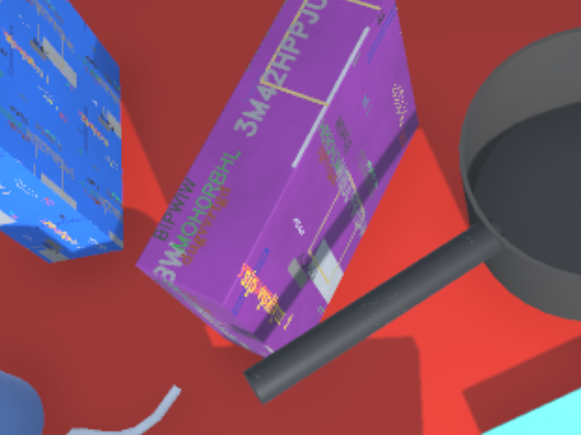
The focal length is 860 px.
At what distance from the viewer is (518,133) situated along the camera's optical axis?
62.2 centimetres

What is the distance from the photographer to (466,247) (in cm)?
50.1

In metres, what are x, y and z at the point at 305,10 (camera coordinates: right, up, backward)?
(0.009, 0.121, -0.505)

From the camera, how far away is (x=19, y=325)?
661 millimetres

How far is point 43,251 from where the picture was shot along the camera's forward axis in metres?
0.652

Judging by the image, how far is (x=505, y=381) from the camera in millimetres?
562

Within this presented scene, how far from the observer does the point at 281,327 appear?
539 mm

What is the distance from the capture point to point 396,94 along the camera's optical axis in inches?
22.63

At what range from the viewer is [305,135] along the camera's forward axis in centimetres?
47.4

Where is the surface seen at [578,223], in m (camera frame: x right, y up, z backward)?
(0.199, -0.004, -0.587)

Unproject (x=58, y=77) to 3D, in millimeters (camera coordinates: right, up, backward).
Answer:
(-161, 97, -604)

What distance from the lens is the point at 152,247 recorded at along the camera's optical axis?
47.0cm
